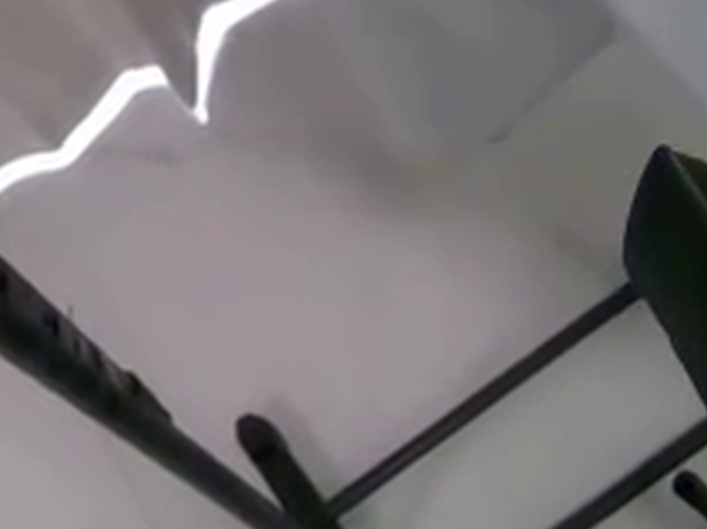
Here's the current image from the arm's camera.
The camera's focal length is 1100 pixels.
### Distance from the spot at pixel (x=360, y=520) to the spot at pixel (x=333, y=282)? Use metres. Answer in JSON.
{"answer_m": 0.26}

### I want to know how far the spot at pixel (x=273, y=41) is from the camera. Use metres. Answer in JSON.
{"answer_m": 1.36}

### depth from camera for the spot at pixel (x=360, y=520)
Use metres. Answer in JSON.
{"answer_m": 1.09}

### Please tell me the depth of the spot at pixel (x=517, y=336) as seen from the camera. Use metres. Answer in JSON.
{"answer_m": 1.14}

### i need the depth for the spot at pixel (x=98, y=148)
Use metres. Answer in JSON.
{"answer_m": 1.36}

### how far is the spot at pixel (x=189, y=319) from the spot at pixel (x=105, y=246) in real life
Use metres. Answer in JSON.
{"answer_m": 0.16}

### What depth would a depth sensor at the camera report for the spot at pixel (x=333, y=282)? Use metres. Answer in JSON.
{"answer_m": 1.21}

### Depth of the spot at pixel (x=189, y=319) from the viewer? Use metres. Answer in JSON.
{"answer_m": 1.23}

